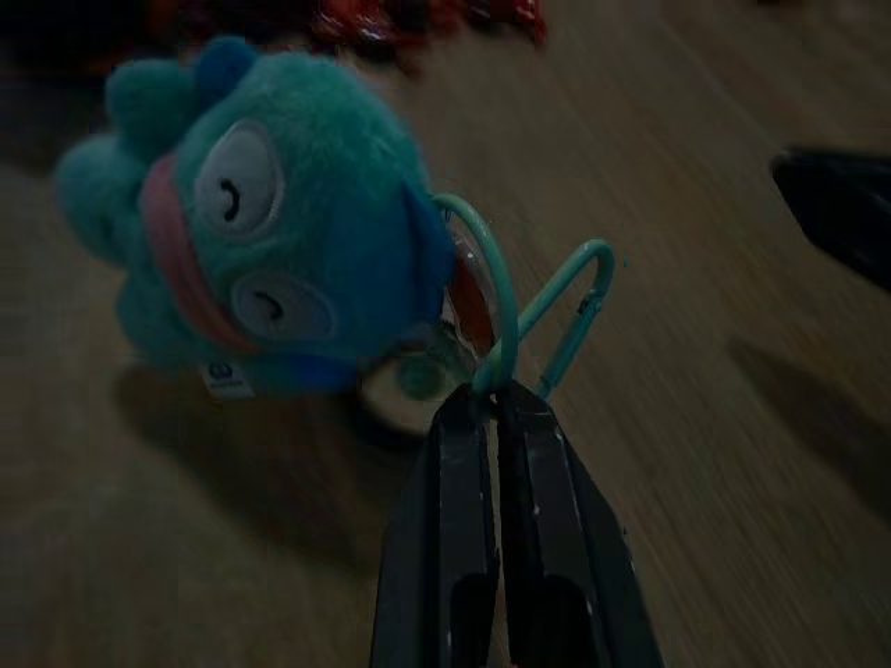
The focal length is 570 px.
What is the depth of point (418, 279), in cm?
11.1
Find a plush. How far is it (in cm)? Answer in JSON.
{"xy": [252, 188], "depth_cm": 10.6}
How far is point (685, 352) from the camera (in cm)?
21.6
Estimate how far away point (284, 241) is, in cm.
10.6
